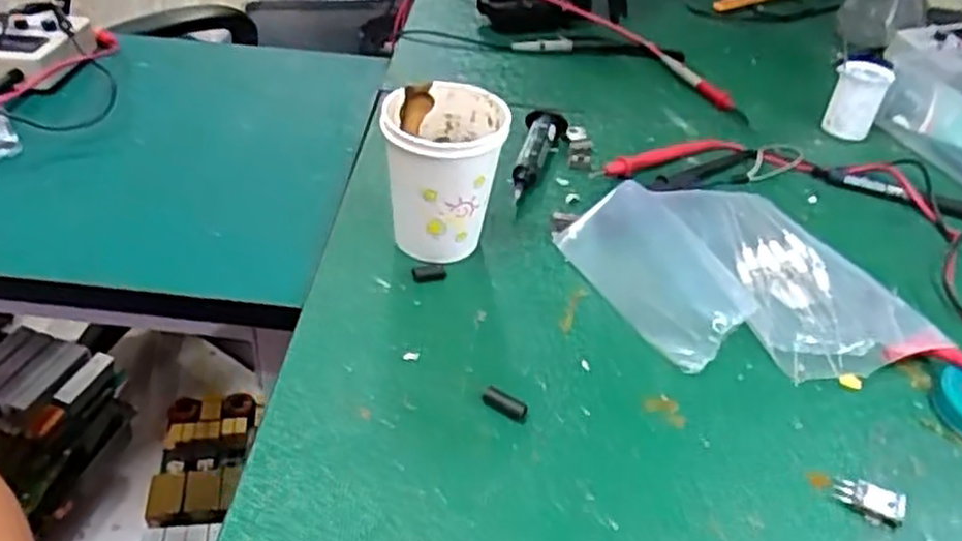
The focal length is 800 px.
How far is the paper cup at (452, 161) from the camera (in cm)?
48.1
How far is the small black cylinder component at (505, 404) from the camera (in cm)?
39.9
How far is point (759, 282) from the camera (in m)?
0.456
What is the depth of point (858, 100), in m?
0.619
